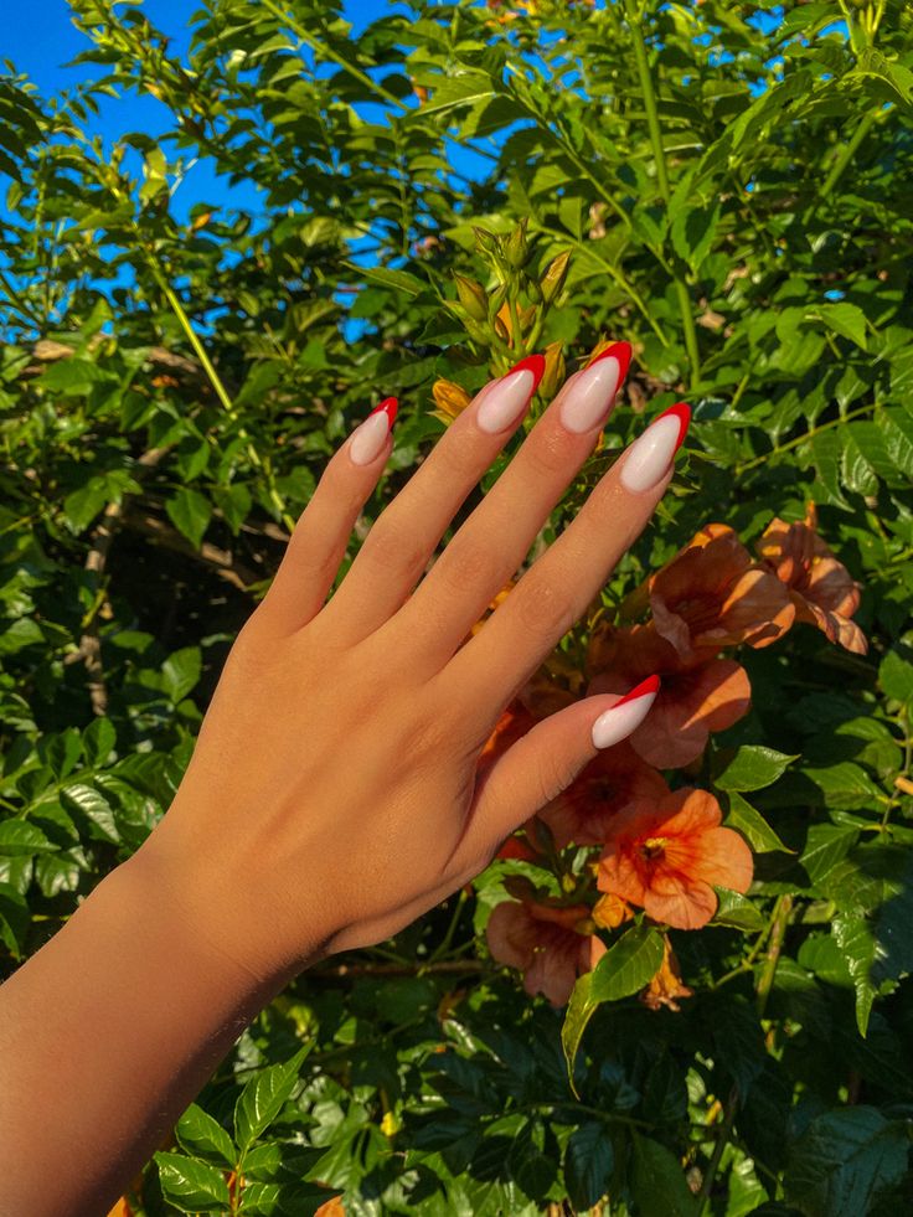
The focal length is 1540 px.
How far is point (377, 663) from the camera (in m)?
0.47
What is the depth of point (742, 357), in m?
0.68
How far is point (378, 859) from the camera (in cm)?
46.7
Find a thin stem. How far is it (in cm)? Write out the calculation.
Pixel: (664, 185)
Endpoints: (634, 17), (697, 378)
Size in the image = sqrt((697 - 634)**2 + (378 - 17)**2) = 366 px
True size ~ 15.0 cm
Depth = focal length * true size / size in the image = 1540 * 15.0 / 366 = 63.1 cm
